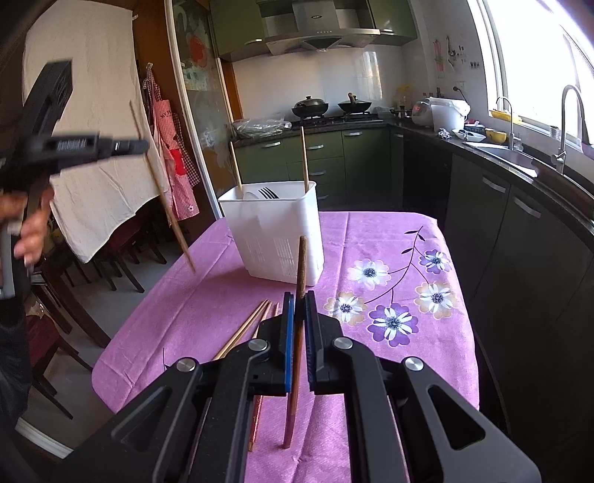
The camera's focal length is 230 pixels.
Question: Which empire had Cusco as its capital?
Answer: The Inca Empire

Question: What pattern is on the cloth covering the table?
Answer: It has white, cream and purple flowers on a dark, leafy stem.

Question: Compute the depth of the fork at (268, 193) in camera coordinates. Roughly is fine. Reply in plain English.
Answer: I'd say 35 centimeters.

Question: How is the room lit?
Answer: Daylight from a bright, overexposed window

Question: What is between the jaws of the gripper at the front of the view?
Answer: A thin brown wooden stick that looks like a chopstick is between the jaws.

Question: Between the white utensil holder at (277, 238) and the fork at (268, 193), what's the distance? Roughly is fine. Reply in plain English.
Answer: Close to 8 centimeters.

